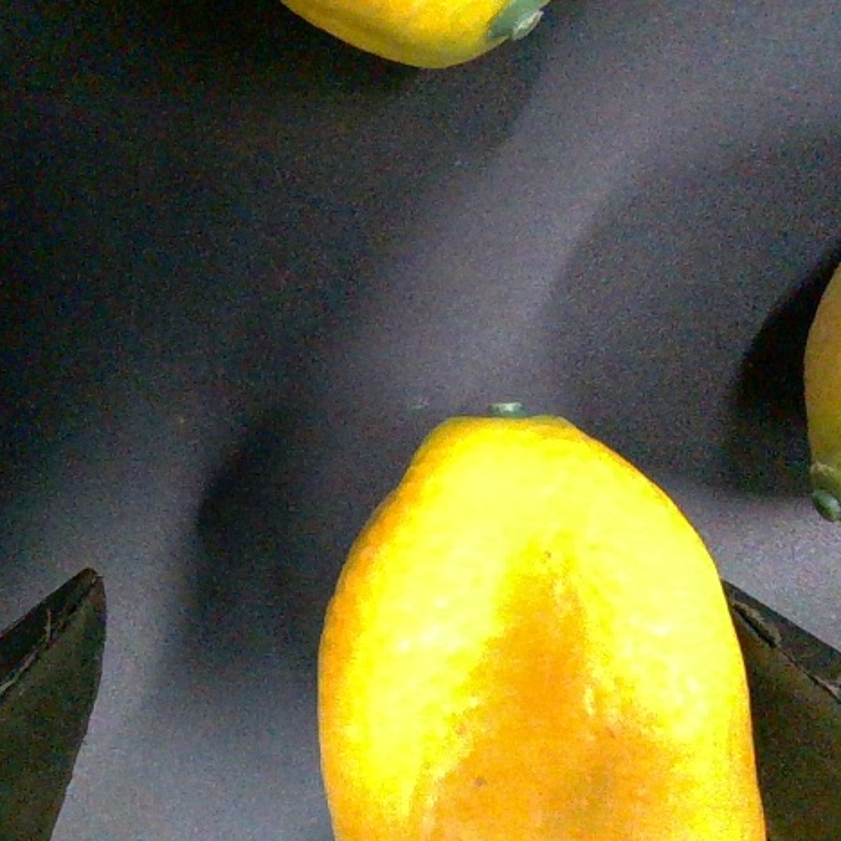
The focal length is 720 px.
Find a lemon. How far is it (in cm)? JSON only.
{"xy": [539, 651], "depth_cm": 7.5}
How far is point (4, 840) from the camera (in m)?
0.076
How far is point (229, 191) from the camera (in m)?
0.123
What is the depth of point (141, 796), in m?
0.127
